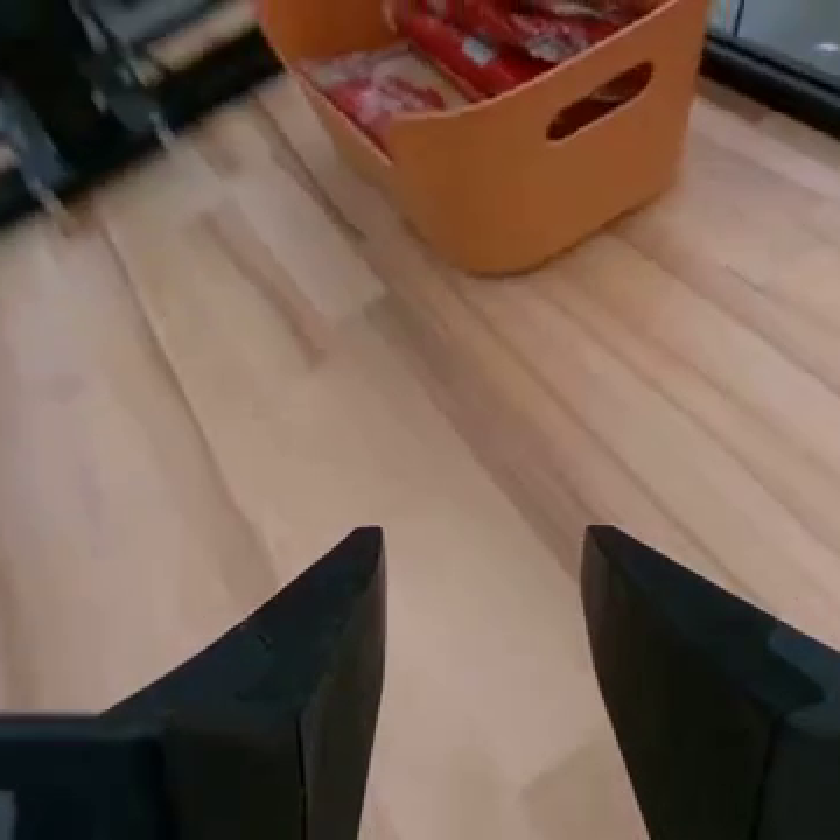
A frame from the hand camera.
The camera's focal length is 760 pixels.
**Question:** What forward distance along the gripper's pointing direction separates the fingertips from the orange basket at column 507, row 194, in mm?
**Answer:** 290 millimetres

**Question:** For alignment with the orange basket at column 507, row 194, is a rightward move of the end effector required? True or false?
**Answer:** true

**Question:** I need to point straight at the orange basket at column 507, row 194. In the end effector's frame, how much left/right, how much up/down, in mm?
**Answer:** right by 31 millimetres; up by 31 millimetres

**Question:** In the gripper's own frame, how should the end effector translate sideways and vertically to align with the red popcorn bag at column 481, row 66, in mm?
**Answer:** right by 22 millimetres; up by 94 millimetres

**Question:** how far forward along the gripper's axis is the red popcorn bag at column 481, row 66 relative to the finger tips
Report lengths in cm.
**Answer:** 35.7 centimetres

